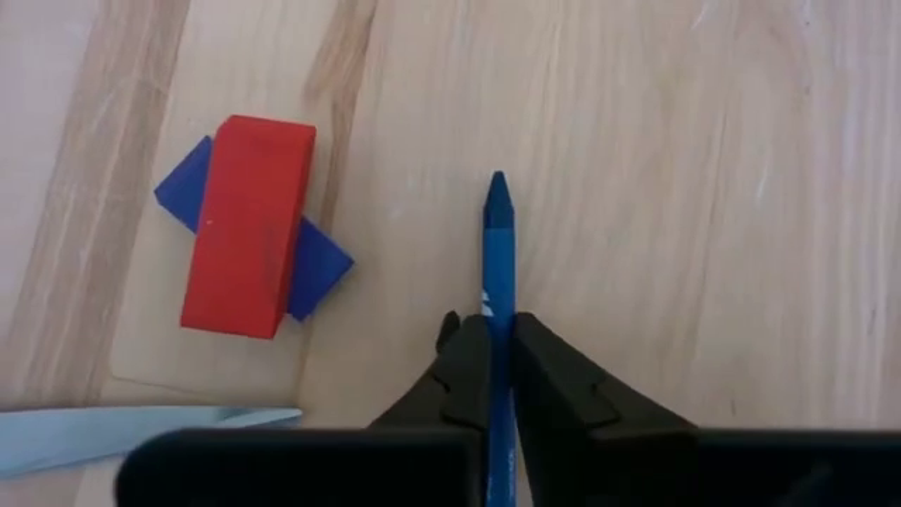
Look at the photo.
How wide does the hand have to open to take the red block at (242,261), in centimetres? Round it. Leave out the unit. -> 2
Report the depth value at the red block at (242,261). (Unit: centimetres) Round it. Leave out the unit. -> 9
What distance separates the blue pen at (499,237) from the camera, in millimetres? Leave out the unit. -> 98
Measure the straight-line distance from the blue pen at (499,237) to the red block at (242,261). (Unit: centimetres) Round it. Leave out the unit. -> 5
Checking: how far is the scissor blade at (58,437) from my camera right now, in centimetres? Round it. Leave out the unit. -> 10
